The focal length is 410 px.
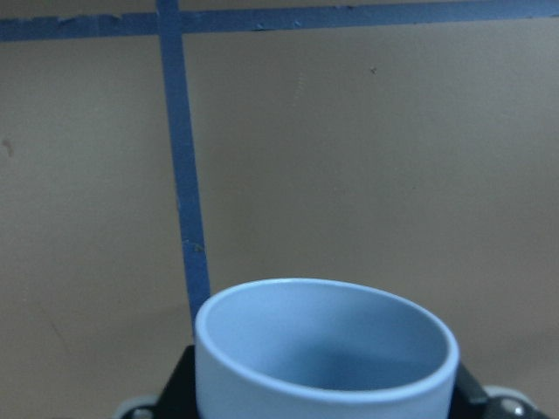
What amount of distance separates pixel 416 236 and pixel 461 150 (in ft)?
0.158

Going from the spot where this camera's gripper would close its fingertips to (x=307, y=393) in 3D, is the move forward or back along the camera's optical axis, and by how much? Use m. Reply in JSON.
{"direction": "back", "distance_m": 0.057}

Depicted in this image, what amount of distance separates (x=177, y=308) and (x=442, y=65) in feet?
0.559

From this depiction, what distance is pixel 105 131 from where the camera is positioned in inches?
7.01

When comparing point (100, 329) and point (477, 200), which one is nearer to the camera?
point (100, 329)

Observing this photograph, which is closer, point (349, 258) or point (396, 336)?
point (396, 336)

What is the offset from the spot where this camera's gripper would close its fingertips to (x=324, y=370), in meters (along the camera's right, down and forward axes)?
(0.005, 0.005, -0.002)

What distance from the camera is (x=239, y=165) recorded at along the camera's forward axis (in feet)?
0.609

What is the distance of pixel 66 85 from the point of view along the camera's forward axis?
0.176 meters

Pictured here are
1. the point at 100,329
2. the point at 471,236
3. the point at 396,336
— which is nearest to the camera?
the point at 396,336

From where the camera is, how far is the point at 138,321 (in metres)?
0.181

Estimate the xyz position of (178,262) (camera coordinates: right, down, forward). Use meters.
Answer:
(-0.046, 0.023, 0.183)

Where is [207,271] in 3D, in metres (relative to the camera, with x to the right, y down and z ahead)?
(-0.033, 0.027, 0.185)

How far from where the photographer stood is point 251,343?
0.152 metres

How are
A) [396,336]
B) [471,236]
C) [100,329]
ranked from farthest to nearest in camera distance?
[471,236]
[100,329]
[396,336]

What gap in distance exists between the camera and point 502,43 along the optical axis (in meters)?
0.200

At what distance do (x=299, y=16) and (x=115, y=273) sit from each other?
144mm

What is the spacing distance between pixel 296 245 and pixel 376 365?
72 millimetres

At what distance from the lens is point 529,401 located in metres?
0.205

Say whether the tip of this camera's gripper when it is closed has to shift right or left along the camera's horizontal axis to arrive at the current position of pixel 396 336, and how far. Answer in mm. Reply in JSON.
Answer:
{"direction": "right", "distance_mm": 33}

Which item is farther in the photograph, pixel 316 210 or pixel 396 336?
pixel 316 210

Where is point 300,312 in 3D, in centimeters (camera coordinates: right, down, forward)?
(0.8, 4.2, 17.0)

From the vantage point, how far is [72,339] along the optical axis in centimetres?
17.8

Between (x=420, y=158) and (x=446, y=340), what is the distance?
84mm

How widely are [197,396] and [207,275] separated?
72 millimetres

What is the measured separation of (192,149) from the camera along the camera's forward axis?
0.183 m

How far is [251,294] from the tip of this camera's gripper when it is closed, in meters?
0.035
